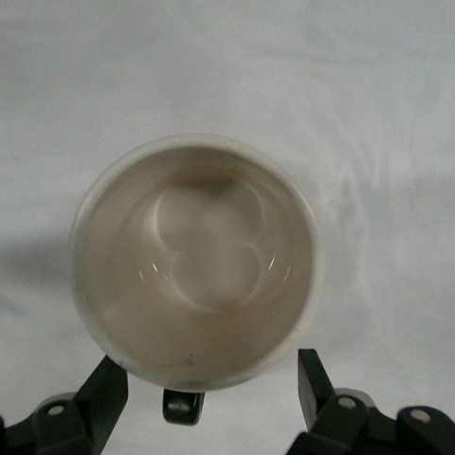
Query: What planar move lines the claw up with the mug, no forward motion? Report lengths in mm.
Result: Left 10 millimetres and up 42 millimetres
Query: Along the gripper's pointing direction, how far is the fingertip plane from the mug? Report lengths in mm.
Result: 35 millimetres
Query: In the end effector's frame, what displacement reaches the dark handle? Report lengths in mm.
Result: Left 13 millimetres, down 22 millimetres and forward 3 millimetres
